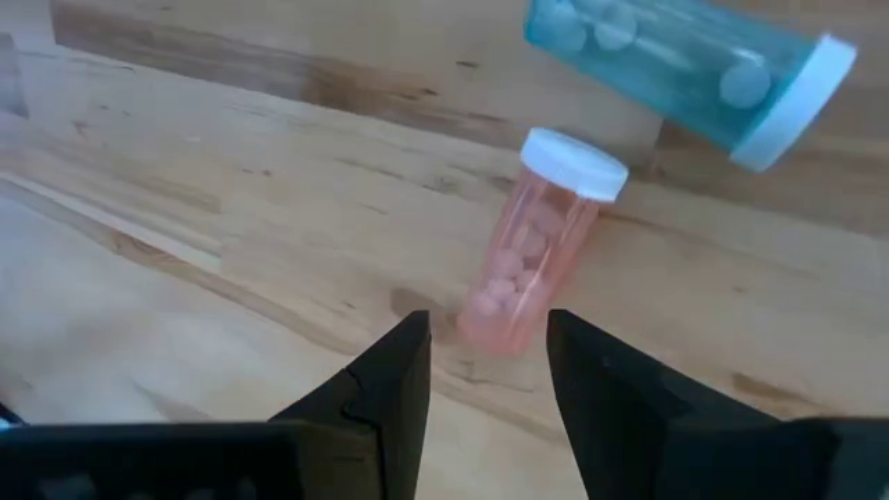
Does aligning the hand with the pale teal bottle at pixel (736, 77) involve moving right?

yes

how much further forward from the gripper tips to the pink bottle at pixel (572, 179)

approximately 0.009 meters

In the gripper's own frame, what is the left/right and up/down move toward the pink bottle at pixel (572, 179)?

right: 0.018 meters; up: 0.034 meters

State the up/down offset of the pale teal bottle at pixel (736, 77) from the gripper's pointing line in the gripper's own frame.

up: 0.057 meters

